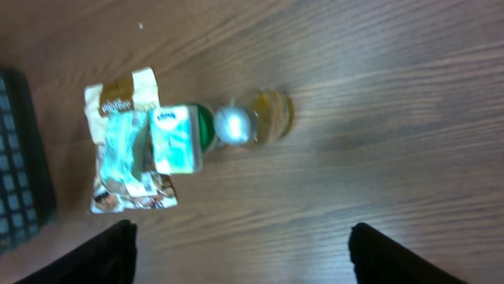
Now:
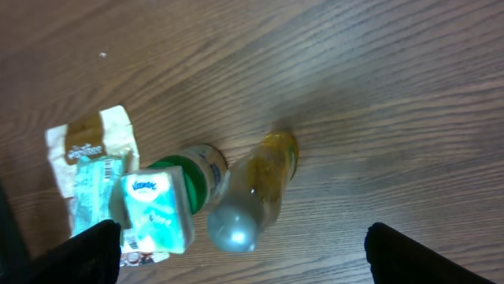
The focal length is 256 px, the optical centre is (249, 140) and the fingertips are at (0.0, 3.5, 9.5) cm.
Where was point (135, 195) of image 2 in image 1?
[159, 124]
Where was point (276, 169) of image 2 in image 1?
[269, 103]
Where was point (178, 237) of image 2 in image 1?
[189, 159]
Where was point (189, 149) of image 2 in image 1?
[204, 102]
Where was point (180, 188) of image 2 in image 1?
[195, 122]
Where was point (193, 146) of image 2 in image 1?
[207, 103]
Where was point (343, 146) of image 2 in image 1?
[331, 108]
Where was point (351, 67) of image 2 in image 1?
[341, 43]
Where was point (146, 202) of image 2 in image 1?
[167, 130]
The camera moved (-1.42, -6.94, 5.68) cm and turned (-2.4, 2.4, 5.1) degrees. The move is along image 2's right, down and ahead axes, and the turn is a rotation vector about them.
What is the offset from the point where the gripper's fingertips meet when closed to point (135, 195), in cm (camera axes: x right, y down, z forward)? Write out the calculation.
Match in image 1: (159, 124)
Lens distortion: small
With the camera's turn undone = (159, 124) rotated by (2.4, -2.4, -5.1) degrees = (145, 122)
Disparity in y = 122 - 195 = -73 px
Pixels from centre = 122 - 140 = -18 px
Depth = (focal length * move down - pixels from centre * move ahead) / disparity = (256 * (-6.94) - (-18) * 5.68) / (-73) = (-1776.64 - (-102.24)) / (-73) = -1674.4 / (-73) = 22.9 cm
Right of the camera ~ -10.4 cm
Down from the camera ~ 4.9 cm
Offset = (right, down, depth) - fingertips = (-10.4, 4.9, 22.9) - (0.0, 3.5, 9.5) = (-10.4, 1.4, 13.4) cm
Is that point where the fingertips would close? no
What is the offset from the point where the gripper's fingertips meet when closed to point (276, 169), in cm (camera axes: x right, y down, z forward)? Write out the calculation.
Match in image 1: (269, 103)
Lens distortion: small
With the camera's turn undone = (269, 103) rotated by (2.4, -2.4, -5.1) degrees = (254, 91)
Disparity in y = 91 - 169 = -78 px
Pixels from centre = 91 - 140 = -49 px
Depth = (focal length * move down - pixels from centre * move ahead) / disparity = (256 * (-6.94) - (-49) * 5.68) / (-78) = (-1776.64 - (-278.32)) / (-78) = -1498.32 / (-78) = 19.2 cm
Right of the camera = (x - centre x) * depth / focal length = (276 - 249) * 19.2 / 256 = 2.0 cm
Down from the camera = (y - centre y) * depth / focal length = (169 - 140) * 19.2 / 256 = 2.2 cm
Offset = (right, down, depth) - fingertips = (2.0, 2.2, 19.2) - (0.0, 3.5, 9.5) = (2.0, -1.3, 9.7) cm
Is that point where the fingertips would close? no
